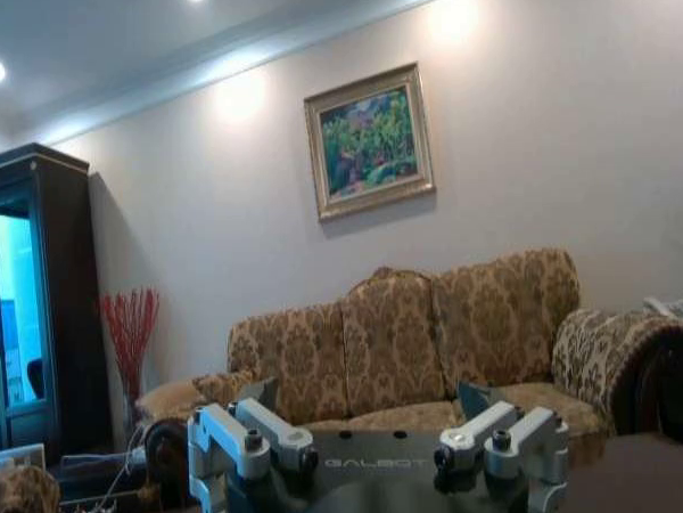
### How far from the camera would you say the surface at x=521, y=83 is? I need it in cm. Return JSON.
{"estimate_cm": 228.2}

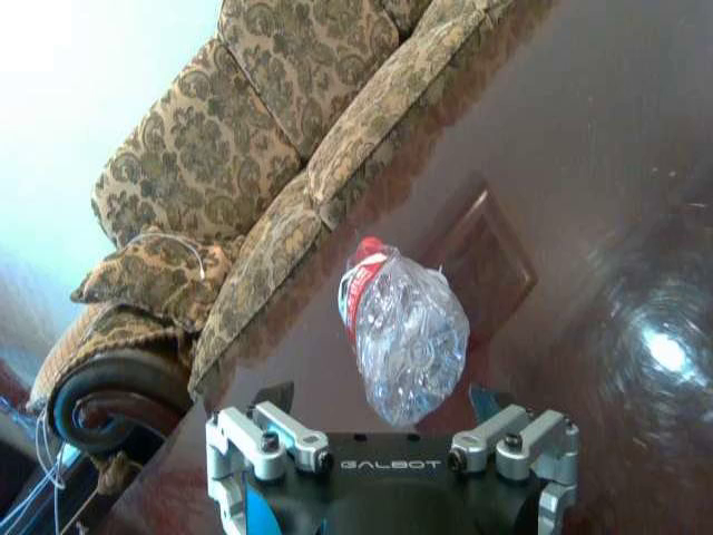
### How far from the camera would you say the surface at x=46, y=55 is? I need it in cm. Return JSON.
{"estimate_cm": 146.6}

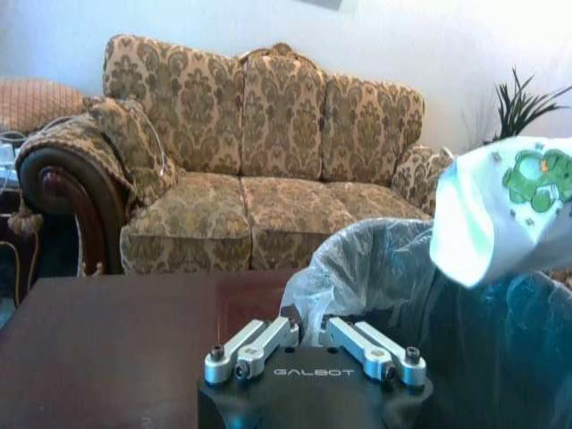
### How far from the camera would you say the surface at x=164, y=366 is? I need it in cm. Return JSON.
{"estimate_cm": 59.2}

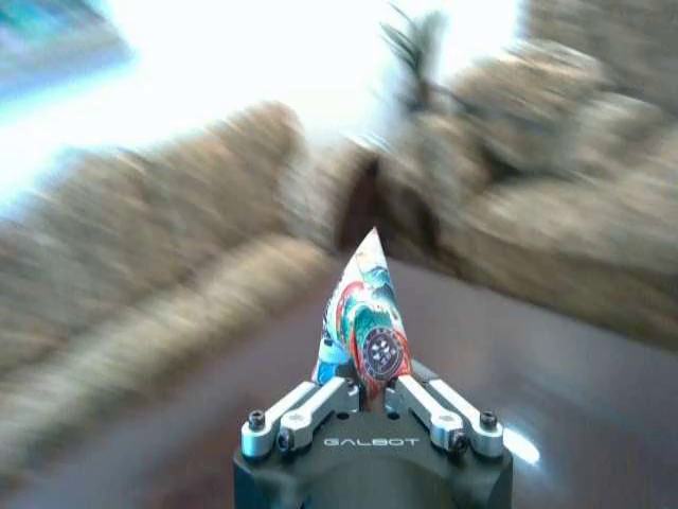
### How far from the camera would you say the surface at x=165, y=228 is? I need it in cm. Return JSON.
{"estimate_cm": 159.1}

